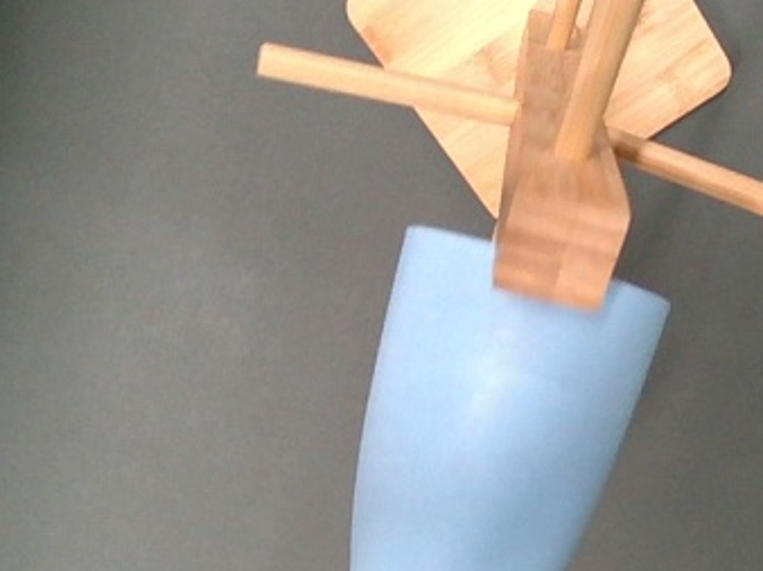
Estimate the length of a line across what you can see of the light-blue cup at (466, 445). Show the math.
Physical span: about 6.8 cm
Opposite edges: (367, 415), (602, 488)
Span in pixels = sqrt((602 - 367)^2 + (488 - 415)^2) = 246 px
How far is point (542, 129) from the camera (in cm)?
23.0
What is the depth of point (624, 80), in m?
0.485
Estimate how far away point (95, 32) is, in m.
0.503
